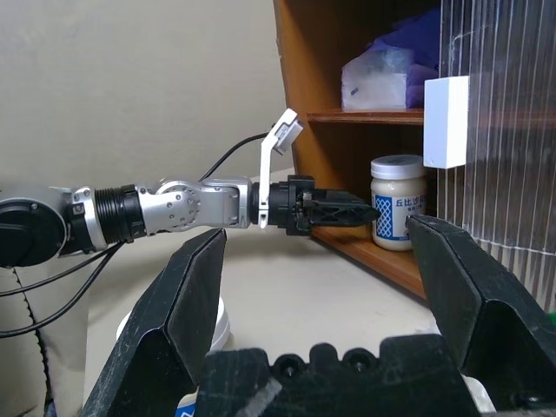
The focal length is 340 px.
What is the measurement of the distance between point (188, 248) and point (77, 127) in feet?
3.101

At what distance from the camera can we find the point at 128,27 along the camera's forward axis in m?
0.852

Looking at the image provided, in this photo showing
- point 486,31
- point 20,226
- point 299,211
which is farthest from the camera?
point 299,211

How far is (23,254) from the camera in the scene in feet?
0.906

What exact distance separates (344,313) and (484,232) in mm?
127

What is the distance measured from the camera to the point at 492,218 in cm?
22.2

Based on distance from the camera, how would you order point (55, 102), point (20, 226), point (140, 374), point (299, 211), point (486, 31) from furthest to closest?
point (55, 102)
point (299, 211)
point (20, 226)
point (486, 31)
point (140, 374)

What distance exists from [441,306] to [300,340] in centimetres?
19.5

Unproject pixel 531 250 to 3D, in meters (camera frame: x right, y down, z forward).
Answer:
(0.154, 0.025, 0.204)

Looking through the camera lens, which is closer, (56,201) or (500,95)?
(500,95)

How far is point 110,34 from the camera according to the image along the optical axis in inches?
33.26

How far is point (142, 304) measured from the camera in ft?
0.238

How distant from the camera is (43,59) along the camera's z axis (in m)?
0.816

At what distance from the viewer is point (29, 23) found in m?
0.790

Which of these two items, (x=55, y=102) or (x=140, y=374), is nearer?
(x=140, y=374)

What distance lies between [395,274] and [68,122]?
35.05 inches

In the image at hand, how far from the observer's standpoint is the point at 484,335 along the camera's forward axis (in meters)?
0.069

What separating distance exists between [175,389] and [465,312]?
0.064 m

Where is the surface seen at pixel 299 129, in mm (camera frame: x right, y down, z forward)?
(26, -85, 369)

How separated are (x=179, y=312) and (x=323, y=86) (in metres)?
0.381

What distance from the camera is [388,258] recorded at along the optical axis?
1.075 ft

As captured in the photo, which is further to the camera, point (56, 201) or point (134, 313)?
point (56, 201)

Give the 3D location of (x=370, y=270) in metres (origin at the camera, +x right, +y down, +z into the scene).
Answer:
(0.101, 0.066, 0.363)
